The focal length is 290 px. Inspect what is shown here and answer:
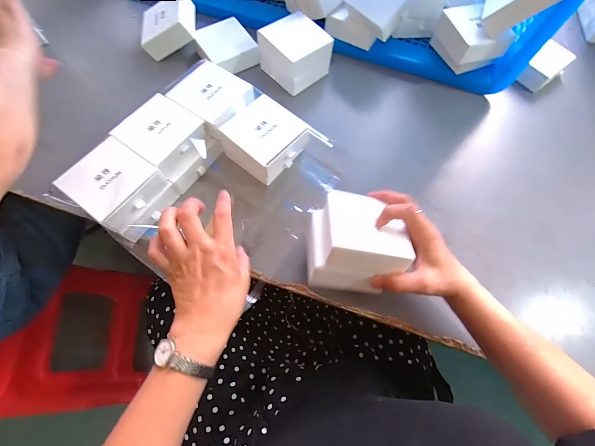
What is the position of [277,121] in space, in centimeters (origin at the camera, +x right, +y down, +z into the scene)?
(-2.9, -14.4, 41.5)

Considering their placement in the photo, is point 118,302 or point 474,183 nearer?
point 474,183

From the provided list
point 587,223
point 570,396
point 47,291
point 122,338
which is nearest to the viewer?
point 570,396

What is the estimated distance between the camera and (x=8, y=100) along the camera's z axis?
0.305m

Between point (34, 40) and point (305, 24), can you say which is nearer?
point (34, 40)

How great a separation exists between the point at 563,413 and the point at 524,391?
0.107 feet

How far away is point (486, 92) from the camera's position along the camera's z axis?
0.538m

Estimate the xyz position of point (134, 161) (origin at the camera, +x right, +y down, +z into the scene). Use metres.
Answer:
(-0.213, -0.081, 0.383)

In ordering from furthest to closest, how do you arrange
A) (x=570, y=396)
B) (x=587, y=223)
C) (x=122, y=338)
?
(x=122, y=338) → (x=587, y=223) → (x=570, y=396)

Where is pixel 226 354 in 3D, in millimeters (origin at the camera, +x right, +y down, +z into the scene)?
(-122, 225, 506)

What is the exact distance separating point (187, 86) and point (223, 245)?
0.279 m

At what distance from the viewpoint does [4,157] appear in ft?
0.934

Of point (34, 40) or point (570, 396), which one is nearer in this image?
point (570, 396)

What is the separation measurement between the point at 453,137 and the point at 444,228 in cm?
18.0

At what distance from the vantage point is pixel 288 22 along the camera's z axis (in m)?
0.496

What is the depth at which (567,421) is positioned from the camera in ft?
0.912

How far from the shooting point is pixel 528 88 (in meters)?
0.554

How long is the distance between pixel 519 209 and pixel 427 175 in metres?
0.146

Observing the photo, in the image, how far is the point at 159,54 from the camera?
1.779ft

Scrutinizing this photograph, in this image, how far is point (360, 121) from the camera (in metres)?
0.549

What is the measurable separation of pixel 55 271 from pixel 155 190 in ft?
1.224

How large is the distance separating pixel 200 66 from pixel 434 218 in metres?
0.432

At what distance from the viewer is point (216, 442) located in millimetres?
422
